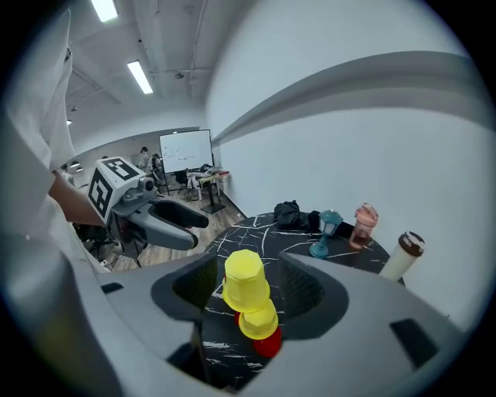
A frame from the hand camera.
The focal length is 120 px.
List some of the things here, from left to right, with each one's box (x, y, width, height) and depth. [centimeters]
- whiteboard: [160, 129, 53, 44]; 242.7 cm
- black bag: [274, 200, 26, 29]; 56.8 cm
- teal lantern lamp: [309, 209, 34, 50]; 31.6 cm

